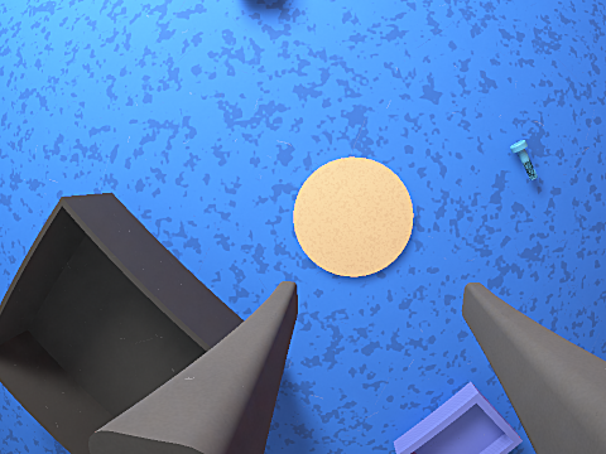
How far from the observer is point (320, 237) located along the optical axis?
1.063 feet

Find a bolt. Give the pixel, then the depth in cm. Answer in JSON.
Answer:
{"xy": [524, 158], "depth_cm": 30.0}

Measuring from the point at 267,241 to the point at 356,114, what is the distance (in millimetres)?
125

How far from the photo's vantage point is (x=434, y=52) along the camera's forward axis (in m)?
0.306

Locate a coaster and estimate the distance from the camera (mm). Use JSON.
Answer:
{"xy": [352, 217], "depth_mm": 321}

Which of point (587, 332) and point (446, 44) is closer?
point (446, 44)

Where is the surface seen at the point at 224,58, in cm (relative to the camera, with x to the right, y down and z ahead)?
(-6.7, -13.8, 31.6)

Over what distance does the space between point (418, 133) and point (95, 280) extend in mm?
309

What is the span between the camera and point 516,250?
32.0 cm

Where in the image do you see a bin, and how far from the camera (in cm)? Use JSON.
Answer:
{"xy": [97, 319], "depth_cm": 34.5}

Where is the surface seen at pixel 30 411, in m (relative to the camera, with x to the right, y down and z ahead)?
(-0.242, 0.160, 0.281)

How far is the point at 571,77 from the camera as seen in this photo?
11.78 inches

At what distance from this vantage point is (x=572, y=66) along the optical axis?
298 millimetres

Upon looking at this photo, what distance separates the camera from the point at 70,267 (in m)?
0.341

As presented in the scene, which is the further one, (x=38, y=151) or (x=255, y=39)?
(x=38, y=151)

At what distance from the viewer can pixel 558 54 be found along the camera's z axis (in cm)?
29.8

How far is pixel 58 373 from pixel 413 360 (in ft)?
1.125

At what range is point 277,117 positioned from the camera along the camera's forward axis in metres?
0.319

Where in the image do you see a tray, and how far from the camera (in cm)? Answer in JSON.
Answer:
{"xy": [463, 431], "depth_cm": 33.9}

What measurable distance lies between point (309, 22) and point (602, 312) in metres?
0.385
